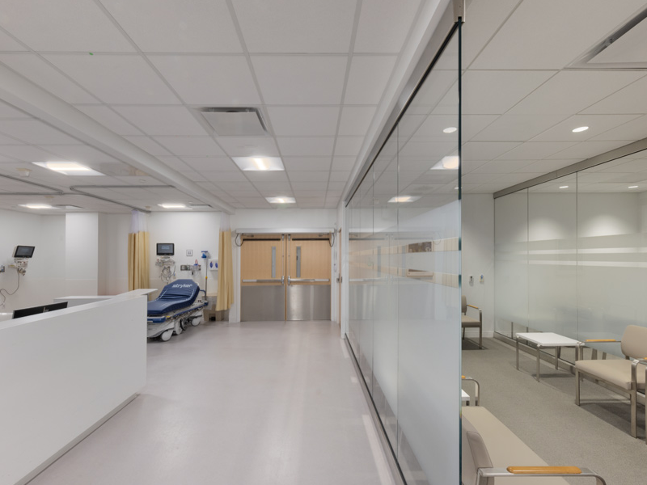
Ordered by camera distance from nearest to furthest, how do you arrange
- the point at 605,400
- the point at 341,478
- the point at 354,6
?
the point at 354,6
the point at 341,478
the point at 605,400

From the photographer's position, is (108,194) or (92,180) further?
(108,194)

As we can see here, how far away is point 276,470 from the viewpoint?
8.37 feet

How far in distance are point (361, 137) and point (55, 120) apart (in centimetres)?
265

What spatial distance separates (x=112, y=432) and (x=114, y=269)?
7289 mm

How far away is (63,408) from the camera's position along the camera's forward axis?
9.22 feet

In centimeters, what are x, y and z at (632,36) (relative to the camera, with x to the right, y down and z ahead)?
(168, -110, 202)

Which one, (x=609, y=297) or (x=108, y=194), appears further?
(x=108, y=194)

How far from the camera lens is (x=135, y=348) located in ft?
13.1

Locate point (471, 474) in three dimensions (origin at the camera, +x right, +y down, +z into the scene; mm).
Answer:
(663, 1043, 1541)

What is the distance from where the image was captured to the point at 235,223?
9103 mm

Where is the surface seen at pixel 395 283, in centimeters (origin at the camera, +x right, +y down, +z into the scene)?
(55, 32, 275)

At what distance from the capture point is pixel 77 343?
9.90 feet

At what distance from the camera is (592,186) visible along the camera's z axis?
4.75 metres

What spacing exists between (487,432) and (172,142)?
12.8 ft

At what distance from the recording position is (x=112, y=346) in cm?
352

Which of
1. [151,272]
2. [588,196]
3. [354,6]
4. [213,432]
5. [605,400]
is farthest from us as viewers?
[151,272]

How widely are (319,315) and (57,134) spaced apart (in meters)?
6.82

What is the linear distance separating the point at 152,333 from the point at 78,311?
3.99 meters

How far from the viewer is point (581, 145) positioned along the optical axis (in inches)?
160

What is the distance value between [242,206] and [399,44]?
6.76m

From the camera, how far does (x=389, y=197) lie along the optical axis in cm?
291

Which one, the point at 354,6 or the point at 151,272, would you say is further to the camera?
the point at 151,272
